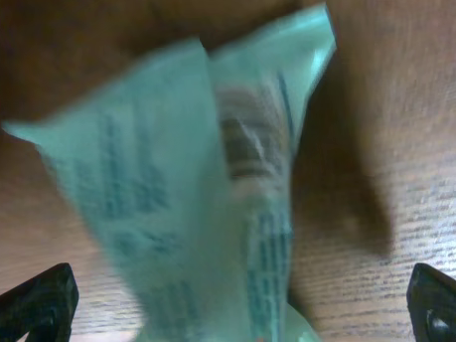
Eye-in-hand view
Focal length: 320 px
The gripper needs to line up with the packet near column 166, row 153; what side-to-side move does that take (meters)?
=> 0.016 m to the left
